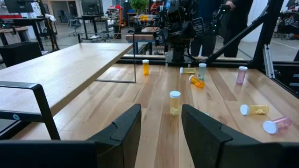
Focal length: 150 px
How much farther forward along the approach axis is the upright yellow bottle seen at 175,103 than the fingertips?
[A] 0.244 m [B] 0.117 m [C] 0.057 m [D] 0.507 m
[A]
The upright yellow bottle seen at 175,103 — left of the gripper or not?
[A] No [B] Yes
[A]
